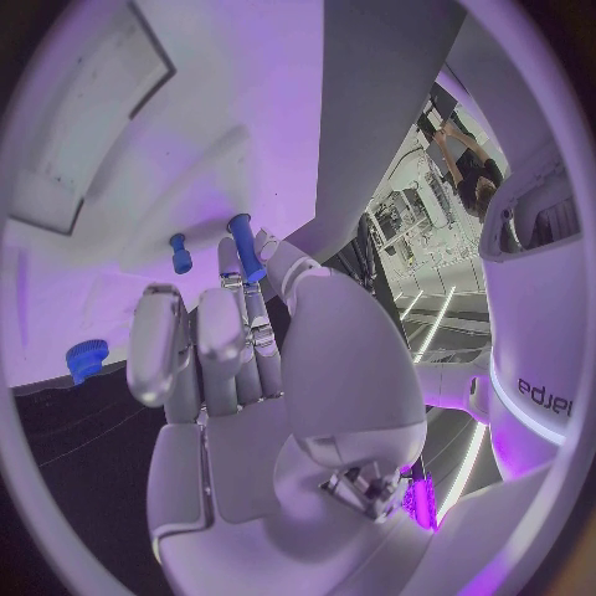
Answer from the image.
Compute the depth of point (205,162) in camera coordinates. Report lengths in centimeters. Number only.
7.2

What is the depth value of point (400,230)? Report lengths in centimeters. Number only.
270.2

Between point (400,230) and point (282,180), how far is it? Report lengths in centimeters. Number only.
344.5

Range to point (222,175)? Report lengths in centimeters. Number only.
8.8

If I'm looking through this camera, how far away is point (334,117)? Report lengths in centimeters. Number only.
9.3

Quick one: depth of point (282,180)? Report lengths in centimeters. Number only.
12.7

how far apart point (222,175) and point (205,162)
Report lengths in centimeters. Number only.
1.6

